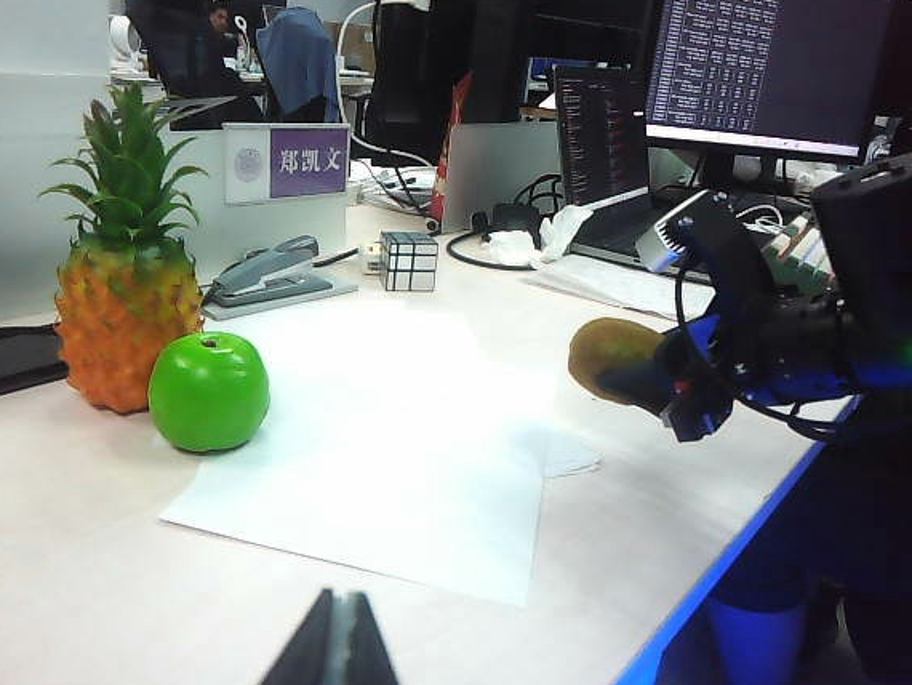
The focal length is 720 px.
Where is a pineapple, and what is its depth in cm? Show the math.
Location: (128, 298)
Edges: (120, 412), (123, 88)
Span in pixels = √((123 - 120)² + (412 - 88)²) = 324 px
Actual span ≈ 22.1 cm
Distance = focal length × actual span / span in pixels = 720 × 22.1 / 324 = 49.1 cm
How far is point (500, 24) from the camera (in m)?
1.155
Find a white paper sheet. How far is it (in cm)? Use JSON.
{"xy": [380, 469], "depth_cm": 47.7}
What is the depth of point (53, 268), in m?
0.696
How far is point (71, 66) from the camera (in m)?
0.775
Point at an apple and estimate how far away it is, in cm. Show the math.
Location: (210, 378)
Edges: (149, 391), (269, 391)
Span in pixels = 269 - 149 = 120 px
Actual span ≈ 7.6 cm
Distance = focal length × actual span / span in pixels = 720 × 7.6 / 120 = 45.6 cm
